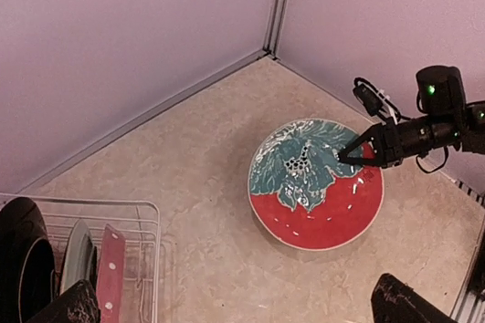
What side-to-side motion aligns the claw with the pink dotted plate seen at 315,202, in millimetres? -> right 134 mm
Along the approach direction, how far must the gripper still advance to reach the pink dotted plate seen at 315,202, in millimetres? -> 330 mm
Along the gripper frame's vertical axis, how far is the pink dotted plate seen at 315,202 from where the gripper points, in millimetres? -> down 214 mm
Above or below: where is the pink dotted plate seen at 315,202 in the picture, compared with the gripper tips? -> above
